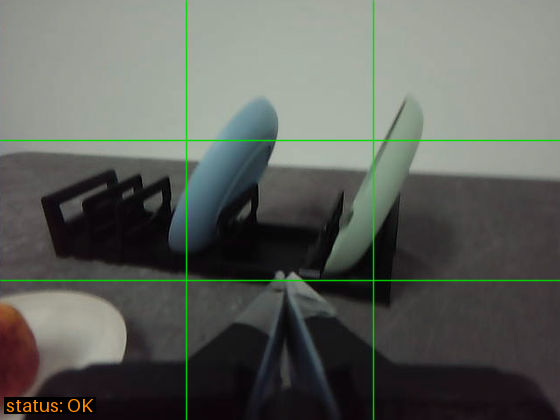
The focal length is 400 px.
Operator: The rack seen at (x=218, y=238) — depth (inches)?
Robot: Around 17.1 in.
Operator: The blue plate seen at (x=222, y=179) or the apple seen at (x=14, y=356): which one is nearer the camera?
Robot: The apple.
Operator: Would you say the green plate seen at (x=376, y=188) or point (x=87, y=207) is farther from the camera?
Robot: Point (x=87, y=207).
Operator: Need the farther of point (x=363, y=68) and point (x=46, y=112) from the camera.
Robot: Point (x=46, y=112).
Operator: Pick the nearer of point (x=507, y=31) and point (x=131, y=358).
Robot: Point (x=131, y=358).
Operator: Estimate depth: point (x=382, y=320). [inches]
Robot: Around 14.3 in.
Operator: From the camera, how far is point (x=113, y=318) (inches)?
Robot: Around 13.9 in.
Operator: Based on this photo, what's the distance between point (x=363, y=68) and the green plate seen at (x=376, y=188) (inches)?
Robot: Around 17.2 in.
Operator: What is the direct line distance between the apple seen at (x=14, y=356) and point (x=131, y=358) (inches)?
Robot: Around 3.4 in.
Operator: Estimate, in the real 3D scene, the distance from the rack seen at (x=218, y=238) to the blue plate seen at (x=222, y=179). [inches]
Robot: Around 3.5 in.
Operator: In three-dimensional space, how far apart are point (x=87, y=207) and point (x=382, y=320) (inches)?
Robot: Around 13.9 in.
